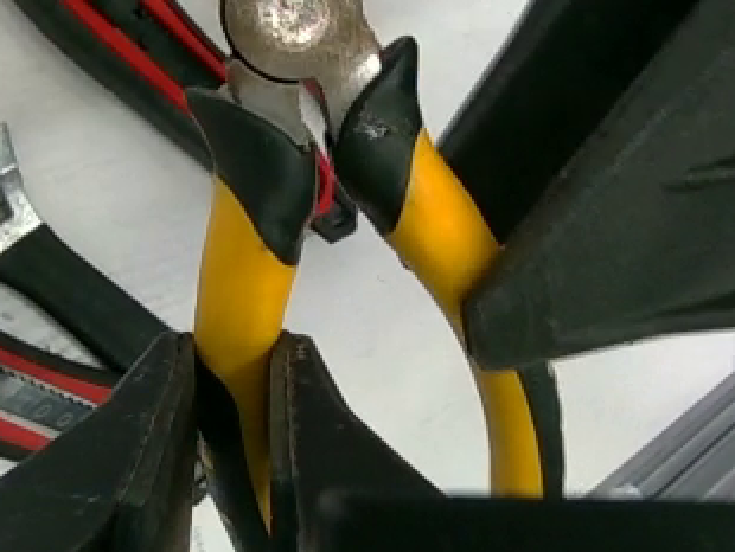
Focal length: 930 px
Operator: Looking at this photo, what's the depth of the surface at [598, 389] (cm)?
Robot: 43.8 cm, roughly.
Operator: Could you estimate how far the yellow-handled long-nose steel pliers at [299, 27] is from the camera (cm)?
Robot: About 12.5 cm from the camera.
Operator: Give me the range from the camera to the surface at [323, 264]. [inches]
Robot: Roughly 13.1 in.
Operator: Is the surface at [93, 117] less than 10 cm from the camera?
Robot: Nope
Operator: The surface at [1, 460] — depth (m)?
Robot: Maybe 0.253 m.
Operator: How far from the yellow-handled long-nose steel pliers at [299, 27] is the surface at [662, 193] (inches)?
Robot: The distance is about 2.1 in.
